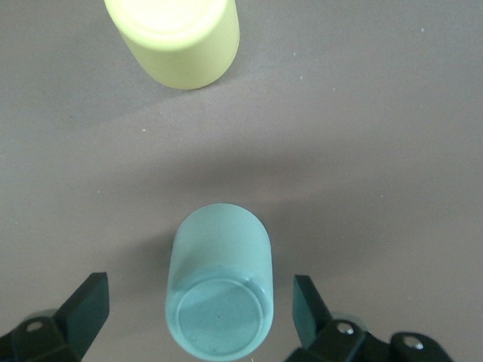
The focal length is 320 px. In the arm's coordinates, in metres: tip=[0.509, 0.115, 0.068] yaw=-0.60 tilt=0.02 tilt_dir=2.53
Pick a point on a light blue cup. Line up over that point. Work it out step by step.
Light blue cup: pixel (219, 288)
Where the gripper would land: (204, 282)
Error right in the image ~ 0.009 m
Error up in the image ~ 0.003 m
Image right, in the arm's axes = (cos(yaw), sin(yaw)) = (cos(-0.60), sin(-0.60)) = (0.825, -0.565)
Image up, in the arm's axes = (-sin(yaw), cos(yaw)) = (0.565, 0.825)
Move = error right * image right + error up * image up = 0.009 * (0.825, -0.565) + 0.003 * (0.565, 0.825) = (0.009, -0.003) m
Goal = tip + move = (0.509, 0.115) + (0.009, -0.003) = (0.518, 0.112) m
Length of the move = sqrt(0.009**2 + (-0.003)**2) = 0.009 m
Lined up before the move (within 0.02 m)? 0.009 < 0.02, so yes
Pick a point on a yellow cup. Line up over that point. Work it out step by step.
Yellow cup: pixel (175, 18)
Where the gripper would land: (204, 282)
Error right in the image ~ -0.010 m
Error up in the image ~ 0.128 m
Image right, in the arm's axes = (cos(yaw), sin(yaw)) = (cos(-0.60), sin(-0.60)) = (0.825, -0.565)
Image up, in the arm's axes = (-sin(yaw), cos(yaw)) = (0.565, 0.825)
Move = error right * image right + error up * image up = -0.010 * (0.825, -0.565) + 0.128 * (0.565, 0.825) = (0.064, 0.111) m
Goal = tip + move = (0.509, 0.115) + (0.064, 0.111) = (0.573, 0.226) m
Length of the move = sqrt(0.064**2 + 0.111**2) = 0.128 m
Lined up before the move (within 0.02 m)? 0.128 >= 0.02, so no
